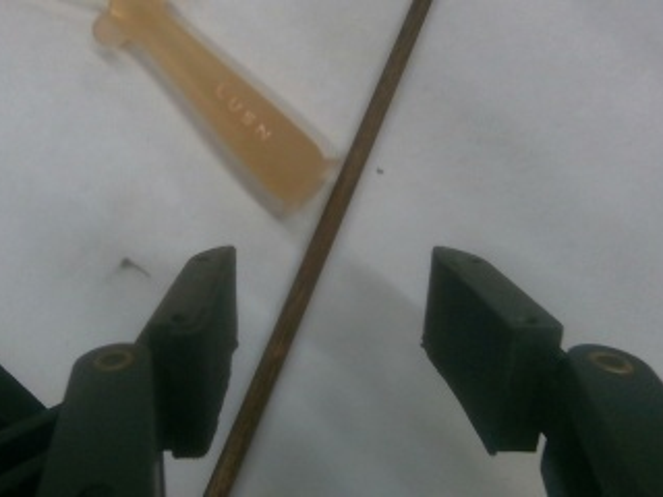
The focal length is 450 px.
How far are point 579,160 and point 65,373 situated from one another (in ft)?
0.53

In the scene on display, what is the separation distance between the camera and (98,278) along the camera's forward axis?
4.88 inches

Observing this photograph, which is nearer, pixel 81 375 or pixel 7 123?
pixel 81 375

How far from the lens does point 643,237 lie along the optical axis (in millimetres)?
141

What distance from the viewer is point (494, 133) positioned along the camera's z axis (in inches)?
5.46

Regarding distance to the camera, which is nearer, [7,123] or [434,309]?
[434,309]

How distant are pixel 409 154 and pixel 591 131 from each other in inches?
2.19

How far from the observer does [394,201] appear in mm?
134

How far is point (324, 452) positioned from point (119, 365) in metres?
0.08

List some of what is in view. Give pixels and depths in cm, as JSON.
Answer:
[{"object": "tan spoon handle", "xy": [214, 102], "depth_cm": 11.6}, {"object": "thin brown chopstick", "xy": [309, 257], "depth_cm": 13.1}]

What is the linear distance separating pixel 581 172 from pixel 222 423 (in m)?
0.13

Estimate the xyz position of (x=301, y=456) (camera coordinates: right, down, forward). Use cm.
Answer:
(-0.9, 5.9, 12.7)

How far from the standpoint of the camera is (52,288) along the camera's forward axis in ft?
0.40

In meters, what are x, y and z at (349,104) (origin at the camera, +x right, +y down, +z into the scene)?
(0.005, -0.043, 0.135)

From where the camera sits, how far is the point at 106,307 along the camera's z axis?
12.4 cm

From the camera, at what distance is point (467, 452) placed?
13.2 centimetres

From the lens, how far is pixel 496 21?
141 millimetres

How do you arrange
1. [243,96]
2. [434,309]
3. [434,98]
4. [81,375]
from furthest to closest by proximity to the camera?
[434,98]
[243,96]
[434,309]
[81,375]
